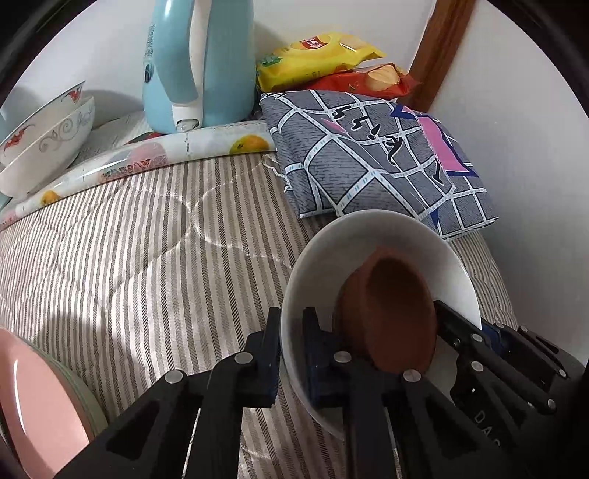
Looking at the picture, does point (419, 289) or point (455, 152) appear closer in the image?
point (419, 289)

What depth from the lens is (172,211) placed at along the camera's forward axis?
0.172 metres

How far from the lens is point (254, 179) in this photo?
0.202 m

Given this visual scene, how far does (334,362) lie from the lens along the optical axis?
74 mm

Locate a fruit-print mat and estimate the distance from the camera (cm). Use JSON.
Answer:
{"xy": [155, 151], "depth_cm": 17.2}

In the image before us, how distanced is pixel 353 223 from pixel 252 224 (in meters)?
0.089

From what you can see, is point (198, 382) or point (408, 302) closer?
point (198, 382)

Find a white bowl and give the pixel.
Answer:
(383, 243)

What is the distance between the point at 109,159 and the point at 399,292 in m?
0.277

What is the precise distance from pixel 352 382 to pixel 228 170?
0.666 feet

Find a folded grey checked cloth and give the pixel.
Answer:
(372,155)

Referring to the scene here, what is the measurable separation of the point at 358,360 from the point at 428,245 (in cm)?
9.1

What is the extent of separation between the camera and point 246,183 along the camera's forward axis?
19.7cm

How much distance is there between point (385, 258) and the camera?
113mm

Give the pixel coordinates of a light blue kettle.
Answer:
(199,63)

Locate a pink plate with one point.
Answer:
(33,405)

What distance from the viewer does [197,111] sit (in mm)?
184

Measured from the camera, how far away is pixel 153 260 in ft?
0.489

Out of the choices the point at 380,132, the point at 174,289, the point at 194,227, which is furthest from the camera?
the point at 380,132

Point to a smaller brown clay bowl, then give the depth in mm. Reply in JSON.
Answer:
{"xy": [390, 313], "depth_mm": 119}

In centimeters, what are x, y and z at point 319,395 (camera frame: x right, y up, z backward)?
(0.9, -4.6, -6.4)

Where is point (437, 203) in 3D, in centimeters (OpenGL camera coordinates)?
(15.2, 5.4, -19.5)

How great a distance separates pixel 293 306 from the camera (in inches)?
3.82
